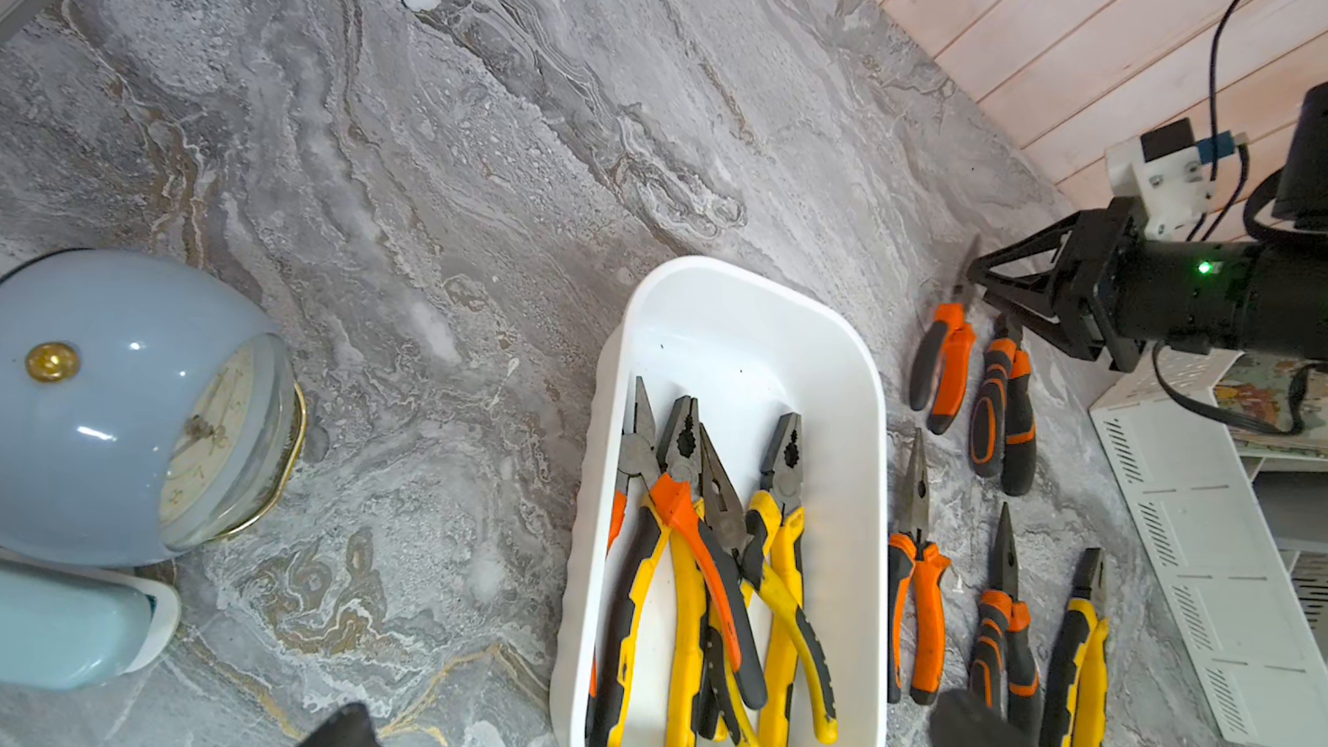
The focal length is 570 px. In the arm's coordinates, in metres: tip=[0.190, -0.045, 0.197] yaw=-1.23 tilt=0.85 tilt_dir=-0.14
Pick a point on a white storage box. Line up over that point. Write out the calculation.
White storage box: at (735, 273)
Where the gripper would land: (463, 616)
Offset right in the image ≈ 0.110 m
Offset up in the image ≈ 0.153 m
Image right, in the arm's axes = (cos(yaw), sin(yaw)) = (cos(-1.23), sin(-1.23)) = (0.334, -0.942)
Image up, in the arm's axes = (-sin(yaw), cos(yaw)) = (0.942, 0.334)
Move = offset right · image right + offset up · image up = 0.110 · (0.334, -0.942) + 0.153 · (0.942, 0.334) = (0.181, -0.053) m
Goal = tip + move = (0.190, -0.045) + (0.181, -0.053) = (0.371, -0.098) m
Distance to move = √(0.181² + (-0.053)²) = 0.189 m
Lined up already (within 0.02 m)? 0.189 ≥ 0.02, so no
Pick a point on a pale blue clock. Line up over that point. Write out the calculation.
Pale blue clock: at (97, 404)
Where the gripper would land: (463, 616)
Offset right in the image ≈ -0.108 m
Offset up in the image ≈ 0.060 m
Image right, in the arm's axes = (cos(yaw), sin(yaw)) = (cos(-1.23), sin(-1.23)) = (0.334, -0.942)
Image up, in the arm's axes = (-sin(yaw), cos(yaw)) = (0.942, 0.334)
Move = offset right · image right + offset up · image up = -0.108 · (0.334, -0.942) + 0.060 · (0.942, 0.334) = (0.020, 0.122) m
Goal = tip + move = (0.190, -0.045) + (0.020, 0.122) = (0.210, 0.077) m
Distance to move = √(0.020² + 0.122²) = 0.124 m
Lined up already (within 0.02 m)? 0.124 ≥ 0.02, so no
